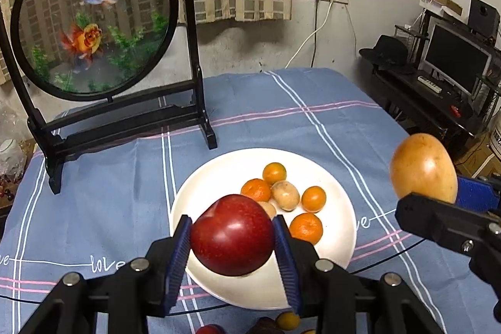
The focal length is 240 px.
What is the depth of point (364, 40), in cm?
108.9
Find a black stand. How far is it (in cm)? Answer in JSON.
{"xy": [96, 23], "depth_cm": 29.1}
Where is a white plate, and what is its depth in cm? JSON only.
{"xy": [341, 202], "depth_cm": 32.0}
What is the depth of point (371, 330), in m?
0.053
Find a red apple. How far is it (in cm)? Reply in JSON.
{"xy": [231, 235], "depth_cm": 9.9}
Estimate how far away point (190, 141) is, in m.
0.468
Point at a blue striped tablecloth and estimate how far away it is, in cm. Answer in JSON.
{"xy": [96, 204], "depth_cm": 35.4}
